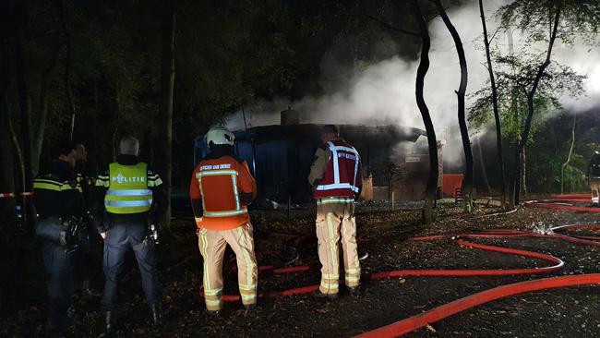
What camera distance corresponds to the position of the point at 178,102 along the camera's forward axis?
16359 mm

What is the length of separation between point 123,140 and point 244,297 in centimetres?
183

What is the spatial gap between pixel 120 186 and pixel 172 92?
5.18 m

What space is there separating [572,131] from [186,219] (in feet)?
73.7

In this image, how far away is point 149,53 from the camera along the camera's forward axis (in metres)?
11.5

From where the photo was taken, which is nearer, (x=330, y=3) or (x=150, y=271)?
(x=150, y=271)

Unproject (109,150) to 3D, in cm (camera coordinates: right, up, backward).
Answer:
(-1105, 104, -2511)

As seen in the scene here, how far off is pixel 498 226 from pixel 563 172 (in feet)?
59.0

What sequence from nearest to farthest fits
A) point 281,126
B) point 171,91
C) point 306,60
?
point 171,91
point 281,126
point 306,60

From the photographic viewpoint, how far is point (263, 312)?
4.12 m

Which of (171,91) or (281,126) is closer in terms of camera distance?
(171,91)

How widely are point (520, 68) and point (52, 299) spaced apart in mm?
14705

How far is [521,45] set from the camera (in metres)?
15.4

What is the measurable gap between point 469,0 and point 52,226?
47.2 feet

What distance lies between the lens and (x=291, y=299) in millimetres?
4477

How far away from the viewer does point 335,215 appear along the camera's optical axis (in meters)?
4.43

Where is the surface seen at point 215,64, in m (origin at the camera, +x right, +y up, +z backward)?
(-2.34, 2.90, -11.99)

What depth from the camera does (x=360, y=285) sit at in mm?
4867

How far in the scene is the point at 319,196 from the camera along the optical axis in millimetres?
4453

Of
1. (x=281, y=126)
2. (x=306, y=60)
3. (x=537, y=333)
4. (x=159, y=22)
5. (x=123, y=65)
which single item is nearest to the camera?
(x=537, y=333)

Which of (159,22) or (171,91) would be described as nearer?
(171,91)

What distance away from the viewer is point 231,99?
14836 mm

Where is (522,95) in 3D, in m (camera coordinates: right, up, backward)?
(7.59, 2.50, -14.76)
